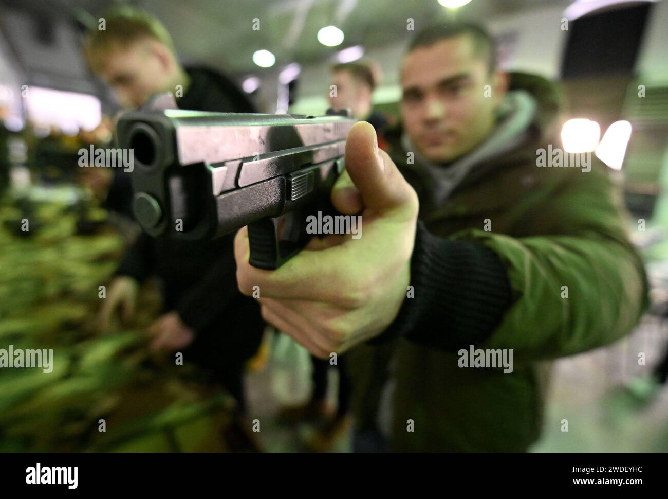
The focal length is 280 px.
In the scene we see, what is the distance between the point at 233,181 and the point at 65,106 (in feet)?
7.03

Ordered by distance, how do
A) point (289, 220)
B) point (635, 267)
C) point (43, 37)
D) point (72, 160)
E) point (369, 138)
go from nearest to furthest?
point (369, 138) → point (289, 220) → point (635, 267) → point (43, 37) → point (72, 160)

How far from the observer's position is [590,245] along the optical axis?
47 cm

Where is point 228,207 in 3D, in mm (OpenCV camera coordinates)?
(-80, -32, 215)

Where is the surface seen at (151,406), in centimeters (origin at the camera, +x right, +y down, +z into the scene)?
(-38, 33, 59)

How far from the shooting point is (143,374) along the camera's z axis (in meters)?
0.69

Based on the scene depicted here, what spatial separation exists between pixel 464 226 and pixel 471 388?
13.4 inches

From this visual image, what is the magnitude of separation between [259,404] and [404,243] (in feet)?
3.71

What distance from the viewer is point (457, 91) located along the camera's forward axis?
549 millimetres

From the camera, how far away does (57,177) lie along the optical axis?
2.36m

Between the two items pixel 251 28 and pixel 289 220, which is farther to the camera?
pixel 251 28

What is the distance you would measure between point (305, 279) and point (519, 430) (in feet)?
2.04

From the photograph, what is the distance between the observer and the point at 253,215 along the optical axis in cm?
24

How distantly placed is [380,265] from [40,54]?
1819 millimetres

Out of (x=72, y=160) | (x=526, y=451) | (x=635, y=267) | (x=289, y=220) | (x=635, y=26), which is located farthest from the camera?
(x=72, y=160)

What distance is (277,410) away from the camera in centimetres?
114

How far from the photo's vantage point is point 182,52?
600mm

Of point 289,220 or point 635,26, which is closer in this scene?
point 289,220

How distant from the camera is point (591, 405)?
1.29m

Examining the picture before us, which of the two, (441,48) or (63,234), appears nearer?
(441,48)

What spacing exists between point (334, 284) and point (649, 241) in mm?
2156

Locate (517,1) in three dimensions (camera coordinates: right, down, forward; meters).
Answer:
(1.01, -1.36, 1.56)

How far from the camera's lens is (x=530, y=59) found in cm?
205
